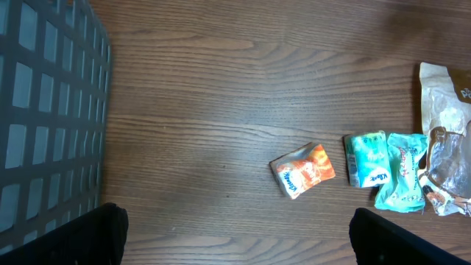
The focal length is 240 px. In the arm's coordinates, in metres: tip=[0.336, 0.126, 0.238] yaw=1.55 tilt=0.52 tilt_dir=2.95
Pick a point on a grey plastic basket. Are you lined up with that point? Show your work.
Grey plastic basket: pixel (54, 40)
Spot straight below the gripper: (218, 166)
Offset right in the image ~ -0.124 m
Offset up in the image ~ 0.103 m
Image right, in the arm's axes = (cos(yaw), sin(yaw)) = (cos(1.55), sin(1.55)) = (0.021, 1.000)
Image up, in the arm's axes = (-sin(yaw), cos(yaw)) = (-1.000, 0.021)
Move = offset right * image right + offset up * image up = -0.124 * (0.021, 1.000) + 0.103 * (-1.000, 0.021) = (-0.106, -0.122) m
New position = tip + move = (0.336, 0.126) + (-0.106, -0.122) = (0.230, 0.004) m
Distance to move = sqrt((-0.106)**2 + (-0.122)**2) = 0.162 m
Lined up (within 0.02 m)? 0.162 >= 0.02, so no
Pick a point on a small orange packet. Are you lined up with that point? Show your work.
Small orange packet: pixel (303, 168)
Spot straight below the gripper: (218, 166)
Offset right in the image ~ 0.112 m
Offset up in the image ~ 0.001 m
Image right, in the arm's axes = (cos(yaw), sin(yaw)) = (cos(1.55), sin(1.55)) = (0.021, 1.000)
Image up, in the arm's axes = (-sin(yaw), cos(yaw)) = (-1.000, 0.021)
Move = offset right * image right + offset up * image up = 0.112 * (0.021, 1.000) + 0.001 * (-1.000, 0.021) = (0.001, 0.112) m
New position = tip + move = (0.336, 0.126) + (0.001, 0.112) = (0.337, 0.238) m
Distance to move = sqrt(0.001**2 + 0.112**2) = 0.112 m
Lined up (within 0.02 m)? 0.112 >= 0.02, so no
